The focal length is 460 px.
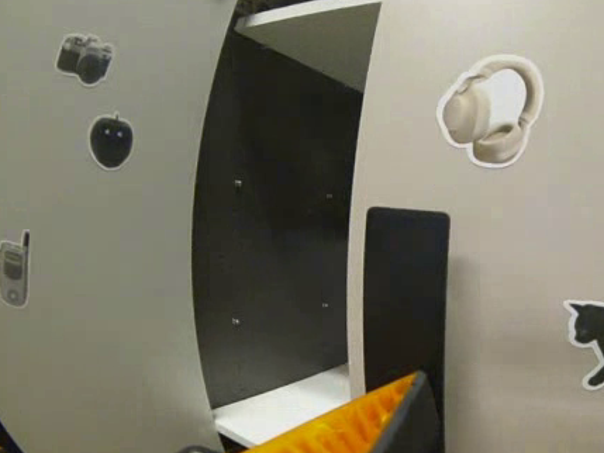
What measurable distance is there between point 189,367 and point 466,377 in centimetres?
31.8

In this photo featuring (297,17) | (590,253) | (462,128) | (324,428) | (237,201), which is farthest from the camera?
(237,201)

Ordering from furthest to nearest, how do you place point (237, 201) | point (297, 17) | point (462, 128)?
point (237, 201)
point (297, 17)
point (462, 128)

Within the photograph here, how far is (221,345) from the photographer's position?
0.479 metres

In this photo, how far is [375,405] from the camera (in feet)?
0.462

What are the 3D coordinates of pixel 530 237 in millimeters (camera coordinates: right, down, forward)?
(102, 7, 184)

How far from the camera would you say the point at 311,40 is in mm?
450

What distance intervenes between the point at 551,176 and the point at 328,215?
0.448 meters

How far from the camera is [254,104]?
0.482 metres

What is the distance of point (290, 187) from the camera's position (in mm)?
554

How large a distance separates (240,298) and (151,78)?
26.9cm

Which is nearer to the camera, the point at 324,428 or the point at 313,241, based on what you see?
the point at 324,428

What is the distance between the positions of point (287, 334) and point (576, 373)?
16.93 inches

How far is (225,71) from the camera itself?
441mm

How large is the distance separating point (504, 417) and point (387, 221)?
4.94 inches

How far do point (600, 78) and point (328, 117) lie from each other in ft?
1.462

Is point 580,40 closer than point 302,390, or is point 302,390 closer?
point 580,40

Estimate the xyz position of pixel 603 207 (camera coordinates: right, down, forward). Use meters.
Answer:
(0.129, -0.007, 0.162)

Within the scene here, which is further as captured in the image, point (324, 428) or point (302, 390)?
point (302, 390)

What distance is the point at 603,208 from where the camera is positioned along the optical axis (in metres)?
0.162

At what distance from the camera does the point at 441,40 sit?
217mm

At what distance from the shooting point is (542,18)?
0.180 meters

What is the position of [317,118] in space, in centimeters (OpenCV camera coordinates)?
(1.6, -15.4, 57.2)
